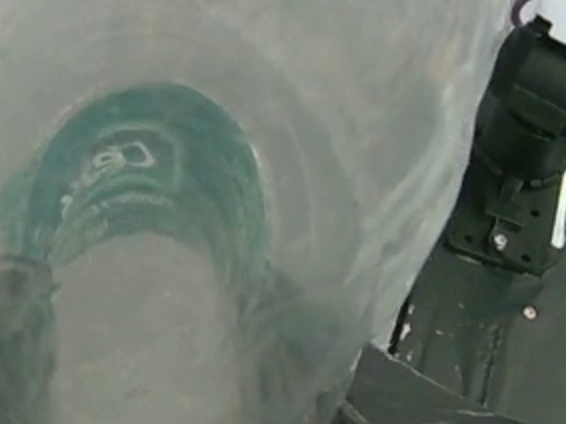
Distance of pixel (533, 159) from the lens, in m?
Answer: 0.58 m
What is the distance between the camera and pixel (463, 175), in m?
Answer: 0.61 m
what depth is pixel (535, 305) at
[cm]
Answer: 57 cm
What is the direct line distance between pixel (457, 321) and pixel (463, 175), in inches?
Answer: 4 in
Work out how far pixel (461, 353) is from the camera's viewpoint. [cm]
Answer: 55 cm
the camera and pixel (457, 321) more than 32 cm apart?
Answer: yes
